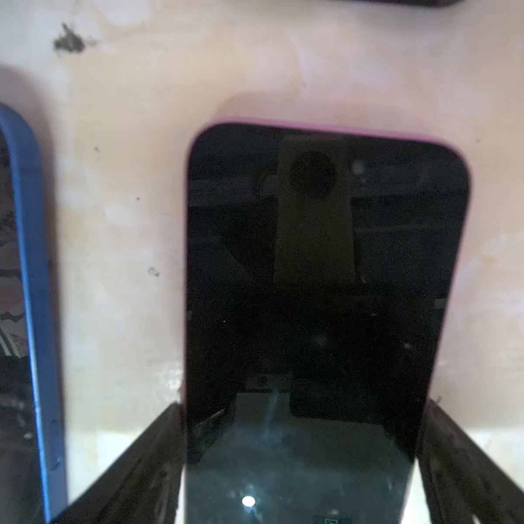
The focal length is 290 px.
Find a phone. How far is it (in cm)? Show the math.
Location: (326, 215)
Endpoints: (186, 322), (441, 327)
Apparent size = √((441 - 186)² + (327 - 322)²) = 255 px
Physical size ≈ 7.0 cm
Depth = focal length × physical size / apparent size = 290 × 7.0 / 255 = 8.0 cm
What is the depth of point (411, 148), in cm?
7.0
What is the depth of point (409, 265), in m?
0.08
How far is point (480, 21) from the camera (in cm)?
7.3
